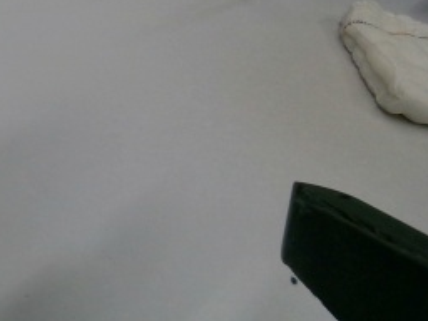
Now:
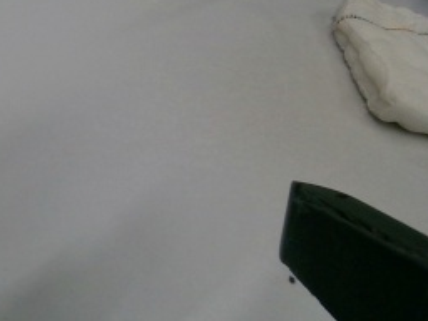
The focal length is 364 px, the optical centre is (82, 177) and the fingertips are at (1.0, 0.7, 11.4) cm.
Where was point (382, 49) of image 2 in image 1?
[387, 50]
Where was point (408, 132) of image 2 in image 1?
[414, 123]
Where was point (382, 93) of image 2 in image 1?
[391, 88]
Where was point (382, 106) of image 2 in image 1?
[390, 99]
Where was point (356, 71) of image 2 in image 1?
[364, 69]
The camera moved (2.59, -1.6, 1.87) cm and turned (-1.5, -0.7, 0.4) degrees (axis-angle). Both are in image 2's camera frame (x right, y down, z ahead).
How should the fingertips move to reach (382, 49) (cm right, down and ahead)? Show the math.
Same point in image 1: (387, 50)
Lens distortion: small
Corrected for the turn = (387, 50) rotated by (1.5, 0.7, -0.4) degrees = (397, 36)
Shift in x = 397 - 382 = 15 px
Pixels from centre = 397 - 82 = 315 px
Depth = (focal length × move right - pixels from centre × move ahead) / shift = (364 × 2.59 - 315 × 1.87) / 15 = (942.76 - 589.05) / 15 = 353.71 / 15 = 23.6 cm
Right of the camera ≈ 19.6 cm
Down from the camera ≈ -8.4 cm
Offset = (right, down, depth) - fingertips = (19.6, -8.4, 23.6) - (1.0, 0.7, 11.4) = (18.6, -9.1, 12.2) cm
Would closing now pinch that exact spot? no
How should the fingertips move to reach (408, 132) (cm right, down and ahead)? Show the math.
Same point in image 1: (414, 123)
Lens distortion: small
Corrected for the turn = (414, 123) rotated by (1.5, 0.7, -0.4) degrees = (423, 110)
Shift in y = 110 - 132 = -22 px
Pixels from centre = 110 - 177 = -67 px
Depth = (focal length × move down - pixels from centre × move ahead) / shift = (364 × (-1.6) - (-67) × 1.87) / (-22) = (-582.4 - (-125.29)) / (-22) = -457.11 / (-22) = 20.8 cm
Right of the camera ≈ 18.8 cm
Down from the camera ≈ -2.6 cm
Offset = (right, down, depth) - fingertips = (18.8, -2.6, 20.8) - (1.0, 0.7, 11.4) = (17.8, -3.3, 9.4) cm
Would closing now pinch that exact spot? no
